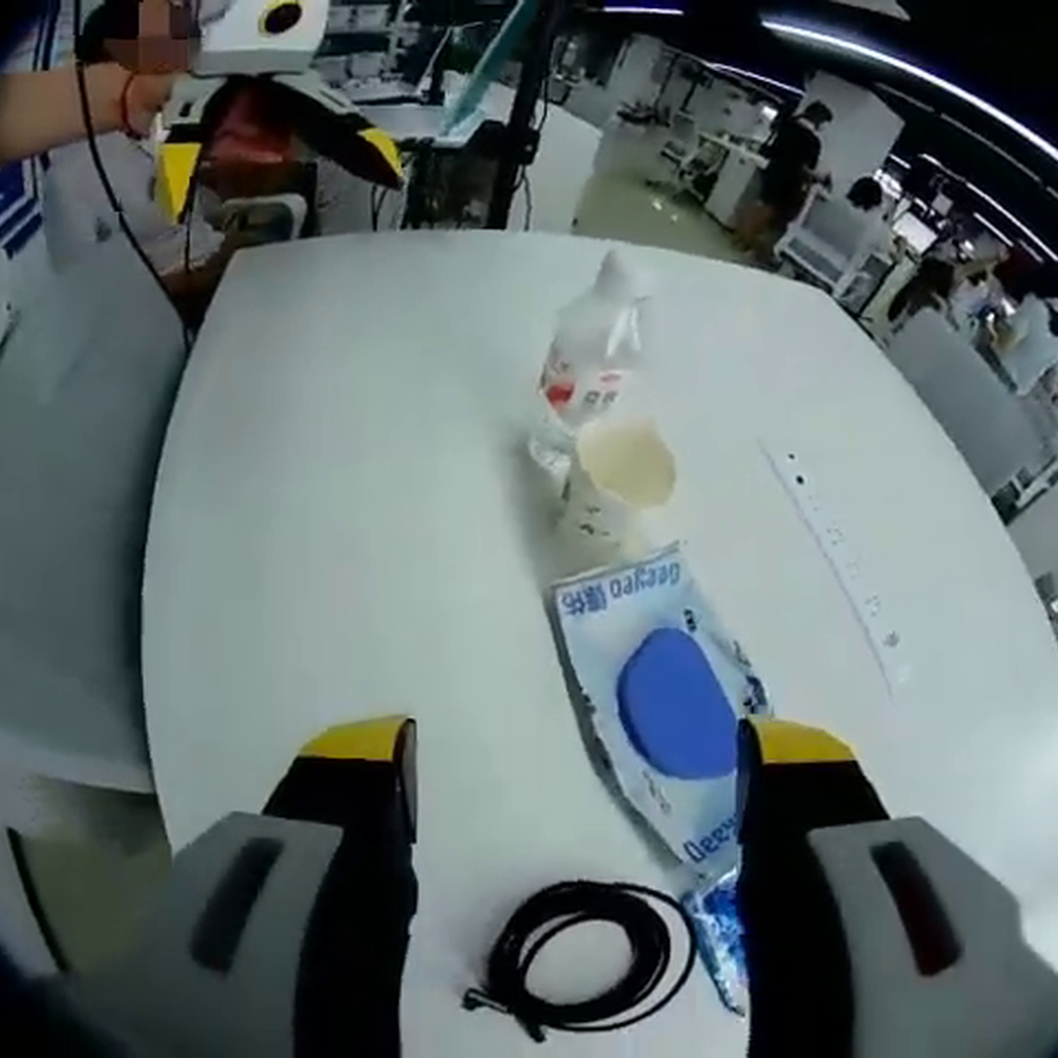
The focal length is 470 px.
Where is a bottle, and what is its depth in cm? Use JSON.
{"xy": [594, 358], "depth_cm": 27.3}
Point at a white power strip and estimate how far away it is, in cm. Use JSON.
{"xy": [887, 644], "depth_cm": 35.9}
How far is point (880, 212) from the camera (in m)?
1.803
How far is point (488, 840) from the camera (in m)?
0.209
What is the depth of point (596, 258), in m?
0.619
